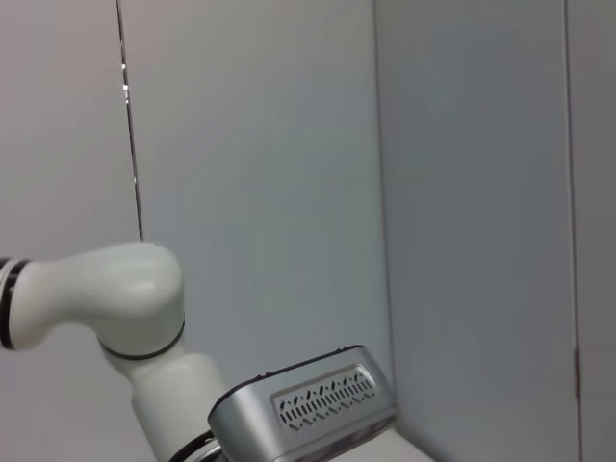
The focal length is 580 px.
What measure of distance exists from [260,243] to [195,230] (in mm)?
93

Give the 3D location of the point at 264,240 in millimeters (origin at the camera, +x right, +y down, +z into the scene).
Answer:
(-72, 11, 836)

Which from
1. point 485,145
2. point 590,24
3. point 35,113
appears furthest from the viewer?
point 35,113

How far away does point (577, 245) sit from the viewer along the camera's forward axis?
20.29 inches

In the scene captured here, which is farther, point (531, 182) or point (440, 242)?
point (440, 242)

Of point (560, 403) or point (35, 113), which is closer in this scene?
point (560, 403)

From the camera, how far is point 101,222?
2.494 feet

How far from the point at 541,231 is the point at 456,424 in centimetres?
31.1

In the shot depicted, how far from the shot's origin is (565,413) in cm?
55.1

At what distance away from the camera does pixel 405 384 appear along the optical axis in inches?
34.48

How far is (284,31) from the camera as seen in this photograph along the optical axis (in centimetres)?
82.5

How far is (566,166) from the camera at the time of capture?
518 millimetres

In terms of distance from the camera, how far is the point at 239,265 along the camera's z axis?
82.6 centimetres

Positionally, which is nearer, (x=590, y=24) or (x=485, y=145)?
(x=590, y=24)

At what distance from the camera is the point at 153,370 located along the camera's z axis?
0.40 metres

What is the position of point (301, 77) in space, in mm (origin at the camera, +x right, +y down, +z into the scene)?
(-18, -222, 838)

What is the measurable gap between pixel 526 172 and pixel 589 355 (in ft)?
0.58

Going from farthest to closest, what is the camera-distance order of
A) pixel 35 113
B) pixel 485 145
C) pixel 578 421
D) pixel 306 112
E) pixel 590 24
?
pixel 306 112
pixel 35 113
pixel 485 145
pixel 578 421
pixel 590 24

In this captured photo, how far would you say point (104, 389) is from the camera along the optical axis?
0.78 m

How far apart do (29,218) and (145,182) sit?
0.481 feet

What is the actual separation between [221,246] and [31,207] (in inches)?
9.57

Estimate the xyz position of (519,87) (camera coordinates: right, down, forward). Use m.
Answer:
(0.198, -0.140, 0.568)

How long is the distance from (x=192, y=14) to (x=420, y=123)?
1.097ft
